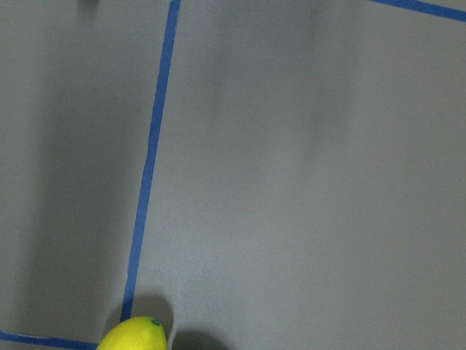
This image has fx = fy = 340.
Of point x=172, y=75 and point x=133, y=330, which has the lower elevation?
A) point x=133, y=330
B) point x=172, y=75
B
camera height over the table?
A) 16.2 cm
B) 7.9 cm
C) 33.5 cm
C
